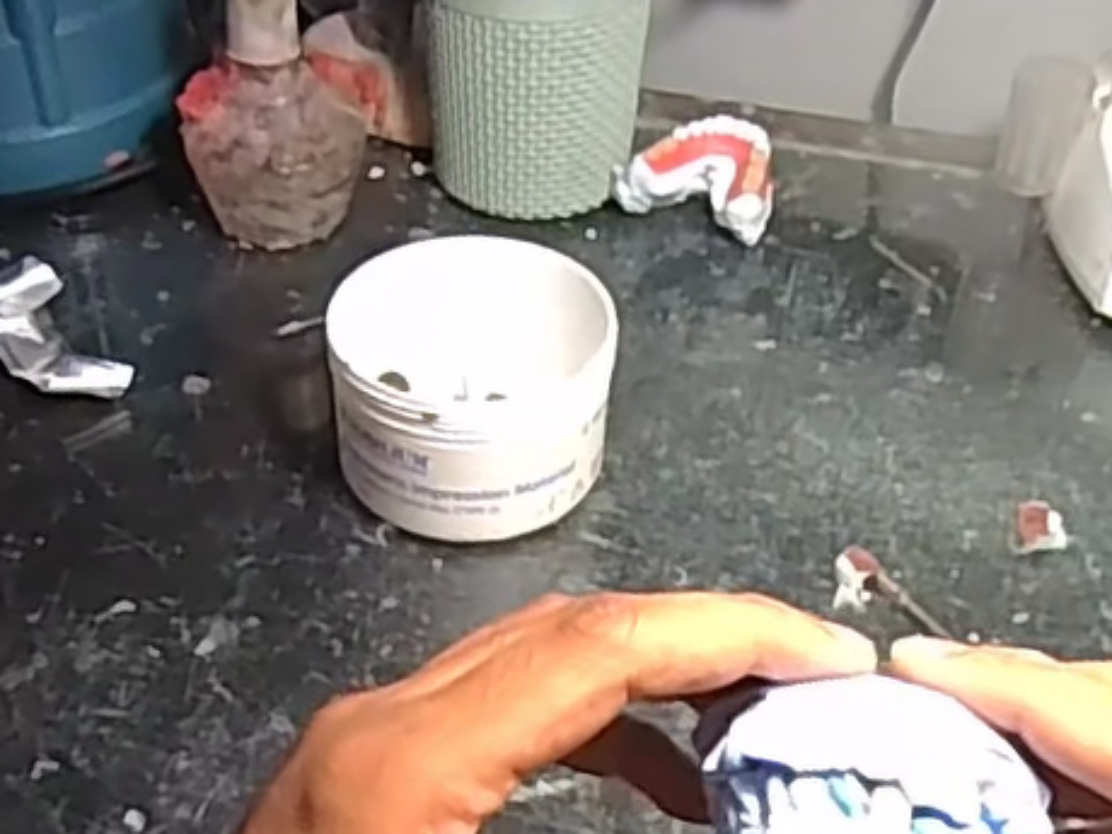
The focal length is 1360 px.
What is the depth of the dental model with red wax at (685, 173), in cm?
58.9
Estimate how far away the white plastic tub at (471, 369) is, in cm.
44.9
